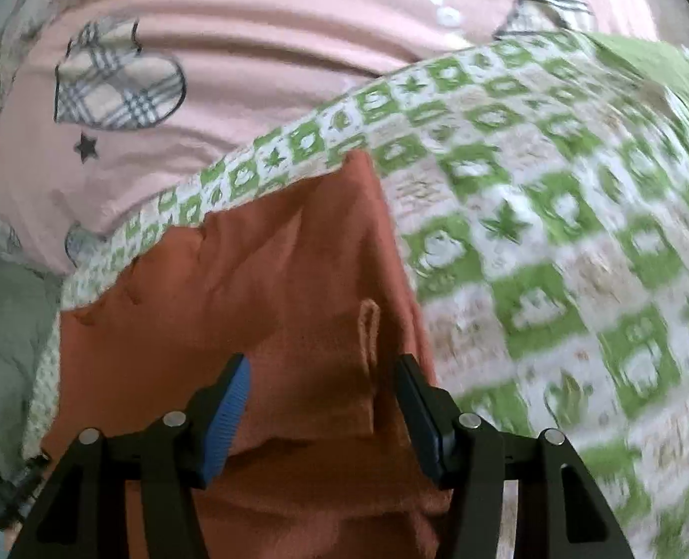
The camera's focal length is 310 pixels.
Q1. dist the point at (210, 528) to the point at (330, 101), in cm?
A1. Just about 39.3 cm.

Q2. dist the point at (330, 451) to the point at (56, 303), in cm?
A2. Just about 66.1 cm.

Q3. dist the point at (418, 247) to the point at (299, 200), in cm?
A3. Just about 9.7 cm.

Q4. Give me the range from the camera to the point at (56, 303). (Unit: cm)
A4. 42.7 cm.

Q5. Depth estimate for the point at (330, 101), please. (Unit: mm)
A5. 300 mm from the camera.

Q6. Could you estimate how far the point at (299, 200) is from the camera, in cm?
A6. That's 22.0 cm.

